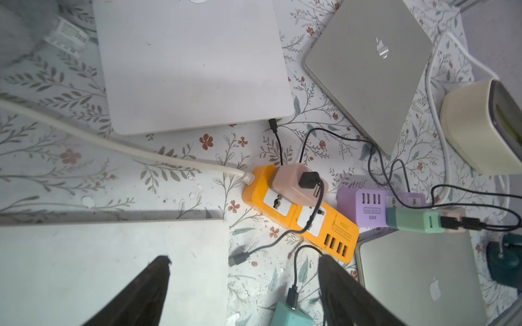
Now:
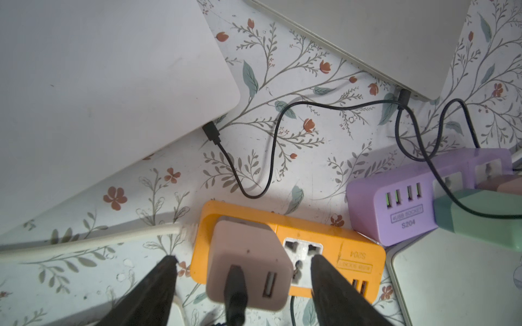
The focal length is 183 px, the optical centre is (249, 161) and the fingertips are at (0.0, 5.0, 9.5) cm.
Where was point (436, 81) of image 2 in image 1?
[390, 144]
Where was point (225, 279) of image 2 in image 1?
[299, 178]
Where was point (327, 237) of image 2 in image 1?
[329, 207]
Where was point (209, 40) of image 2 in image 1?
[285, 77]
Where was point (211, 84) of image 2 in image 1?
[281, 99]
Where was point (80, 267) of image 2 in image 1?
[169, 178]
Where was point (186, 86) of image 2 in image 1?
[269, 94]
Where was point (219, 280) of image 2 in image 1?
[297, 177]
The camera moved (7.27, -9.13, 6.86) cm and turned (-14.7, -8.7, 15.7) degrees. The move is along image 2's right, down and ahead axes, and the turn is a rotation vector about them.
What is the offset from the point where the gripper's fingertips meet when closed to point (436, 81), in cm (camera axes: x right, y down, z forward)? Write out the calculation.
Match in image 1: (390, 144)
Lens distortion: small, but non-square pixels can throw off triangulation
Depth ~ 16.6 cm
Right of the camera ~ 17.1 cm
Down from the camera ~ -6.8 cm
Offset = (right, down, depth) - fingertips = (17.1, -6.8, 16.6) - (0.0, 5.0, 9.5) = (17.1, -11.8, 7.1) cm
Is that point where the fingertips would close? no
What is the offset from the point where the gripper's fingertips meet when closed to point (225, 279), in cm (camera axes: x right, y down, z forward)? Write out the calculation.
Match in image 1: (299, 178)
Lens distortion: small
With the camera's turn undone = (299, 178) rotated by (14.7, 8.7, -15.7) degrees = (328, 111)
Shift in y = 111 - 279 = -168 px
Pixels from centre = 111 - 161 = -50 px
Depth = (focal length * move down - pixels from centre * move ahead) / shift = (183 * (-9.13) - (-50) * 6.86) / (-168) = (-1670.79 - (-343)) / (-168) = -1327.79 / (-168) = 7.9 cm
Right of the camera ~ -1.0 cm
Down from the camera ~ 4.8 cm
Offset = (right, down, depth) - fingertips = (-1.0, 4.8, 7.9) - (0.0, 5.0, 9.5) = (-1.0, -0.2, -1.6) cm
Is that point where the fingertips would close? yes
